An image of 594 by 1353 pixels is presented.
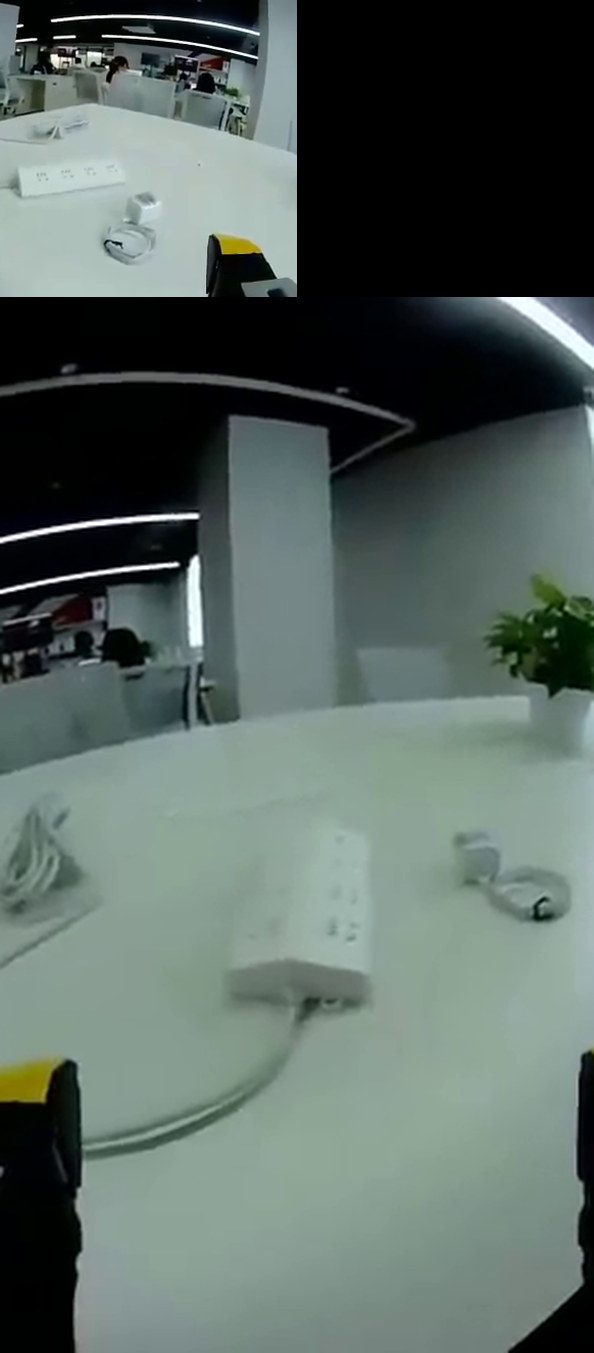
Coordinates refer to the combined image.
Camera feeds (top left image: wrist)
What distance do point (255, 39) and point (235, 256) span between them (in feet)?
18.289

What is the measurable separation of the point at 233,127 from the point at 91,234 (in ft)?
7.640

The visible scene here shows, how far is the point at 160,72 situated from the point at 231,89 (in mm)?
1813

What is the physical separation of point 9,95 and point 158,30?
152.67 inches

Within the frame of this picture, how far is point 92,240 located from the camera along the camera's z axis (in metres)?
0.264

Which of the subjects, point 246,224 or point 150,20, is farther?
point 150,20

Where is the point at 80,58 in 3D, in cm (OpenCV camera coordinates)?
(-162.6, -227.5, 487.8)

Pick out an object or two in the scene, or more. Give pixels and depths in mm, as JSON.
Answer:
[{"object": "power strip", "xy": [72, 177], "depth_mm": 364}, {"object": "charger", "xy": [142, 206], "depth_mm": 306}]

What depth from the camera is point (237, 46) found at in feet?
15.123

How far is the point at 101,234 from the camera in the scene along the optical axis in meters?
0.279

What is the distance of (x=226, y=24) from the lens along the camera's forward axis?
4.033 meters

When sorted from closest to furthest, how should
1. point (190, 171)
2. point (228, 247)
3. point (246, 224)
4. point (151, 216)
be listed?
1. point (228, 247)
2. point (151, 216)
3. point (246, 224)
4. point (190, 171)

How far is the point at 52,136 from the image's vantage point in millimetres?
599

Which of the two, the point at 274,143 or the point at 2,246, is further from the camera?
the point at 274,143

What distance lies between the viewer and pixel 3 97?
8.791 feet

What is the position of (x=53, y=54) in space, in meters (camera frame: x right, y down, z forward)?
(-2.313, -2.438, 4.741)

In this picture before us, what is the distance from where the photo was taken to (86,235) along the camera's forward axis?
0.269 m

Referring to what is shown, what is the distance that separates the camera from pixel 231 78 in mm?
4960
